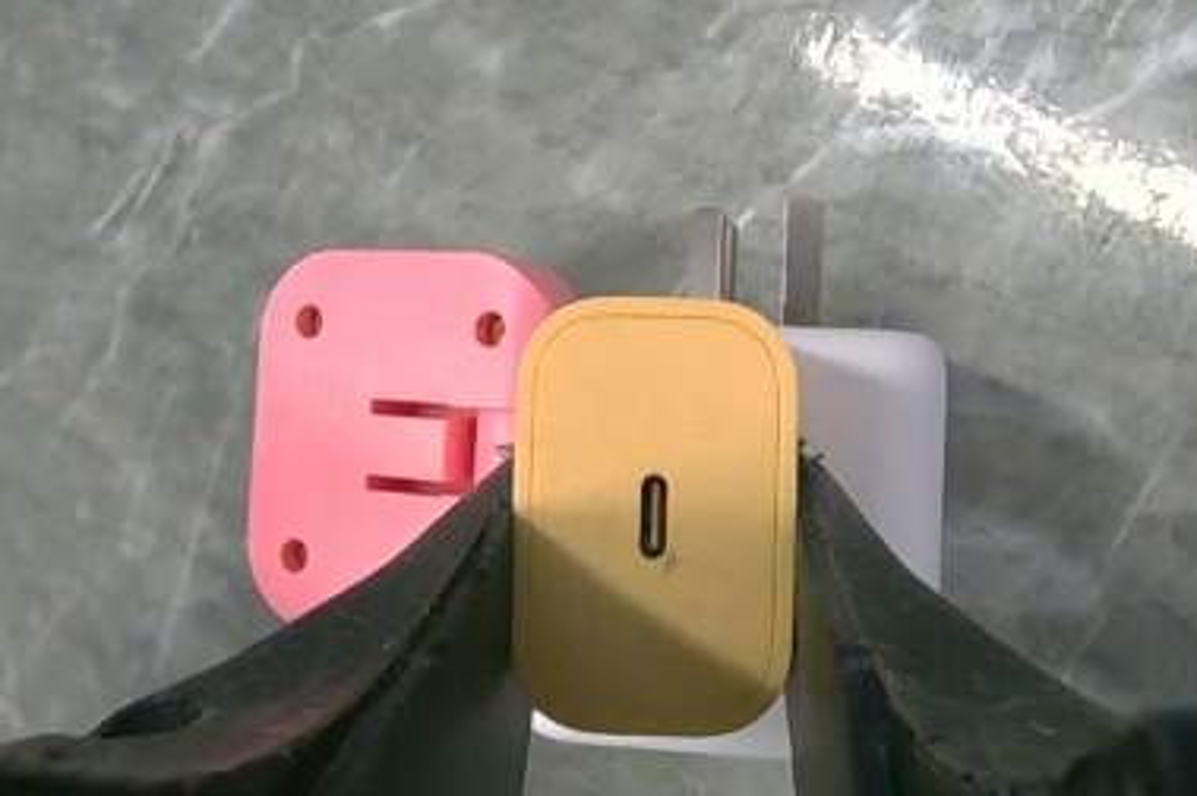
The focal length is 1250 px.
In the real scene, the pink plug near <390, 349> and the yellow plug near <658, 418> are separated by 4 inches, point to point.
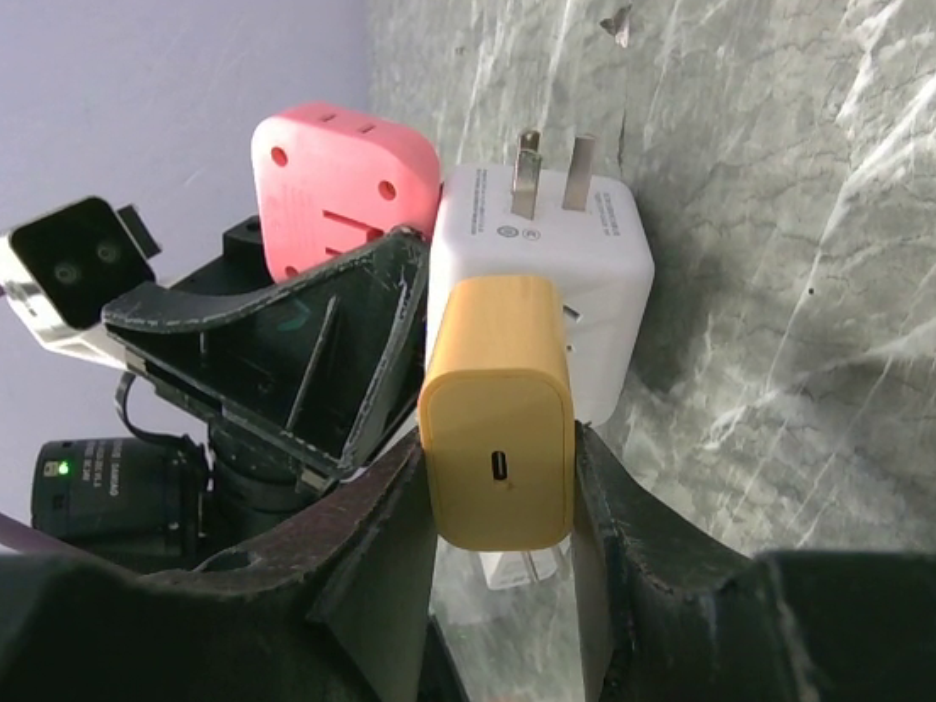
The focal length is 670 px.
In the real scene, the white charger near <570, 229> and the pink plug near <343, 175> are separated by 3 inches, point to point.
